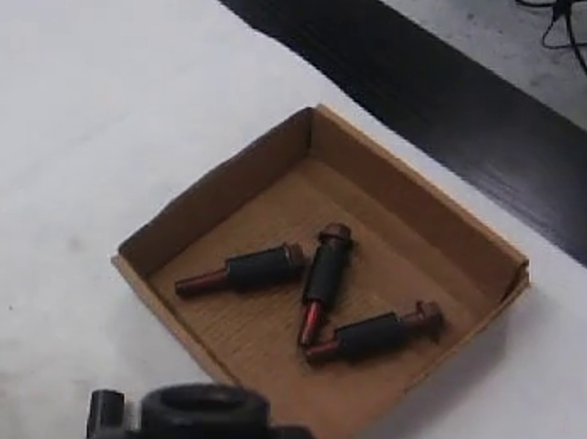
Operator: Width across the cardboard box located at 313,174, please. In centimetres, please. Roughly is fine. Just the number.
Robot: 15
